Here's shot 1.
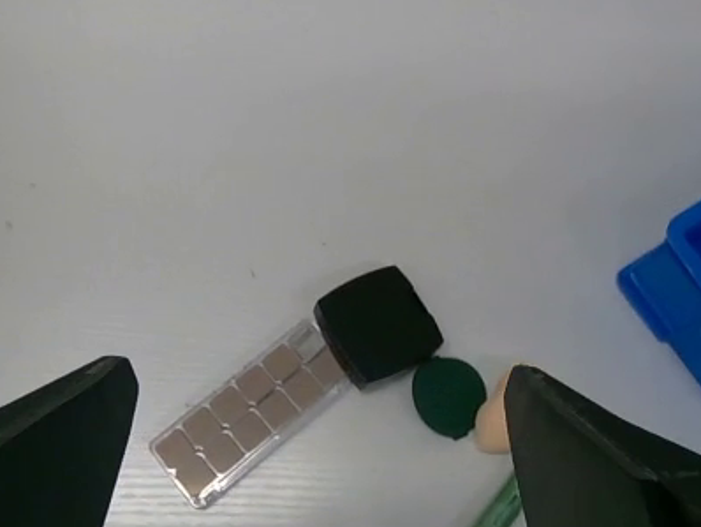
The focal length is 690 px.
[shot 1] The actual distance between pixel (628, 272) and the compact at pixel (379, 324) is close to 173 mm.
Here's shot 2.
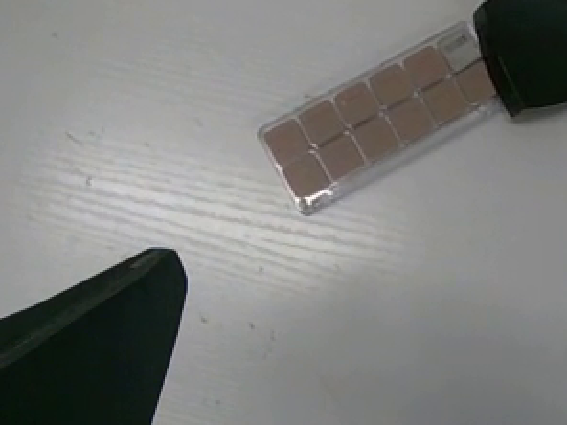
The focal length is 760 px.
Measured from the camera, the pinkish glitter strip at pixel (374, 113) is 391 mm away.
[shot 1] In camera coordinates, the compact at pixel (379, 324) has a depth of 432 mm.
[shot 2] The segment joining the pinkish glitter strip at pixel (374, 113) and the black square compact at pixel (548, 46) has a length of 97 mm.
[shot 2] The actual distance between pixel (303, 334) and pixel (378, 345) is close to 39 mm.
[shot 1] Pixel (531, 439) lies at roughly 130 mm from the camera.
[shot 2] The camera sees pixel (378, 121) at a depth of 391 mm.
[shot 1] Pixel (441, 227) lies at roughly 485 mm from the camera.
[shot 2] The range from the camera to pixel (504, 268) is 388 mm.
